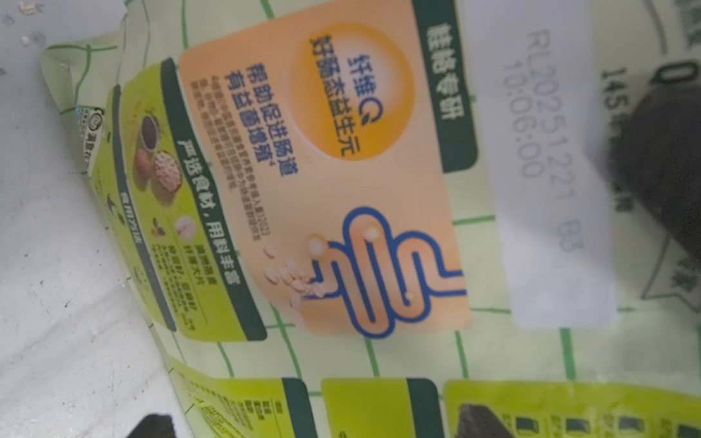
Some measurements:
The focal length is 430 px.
From where the picture was taken, the surface at (335, 189) is about 94 millimetres away.
Measured from the camera, the farther of the surface at (31, 59) and the surface at (612, 256) is the surface at (31, 59).
The surface at (157, 370) sits 195 millimetres from the camera.
From the look of it, the surface at (26, 213) is 145 millimetres from the camera.
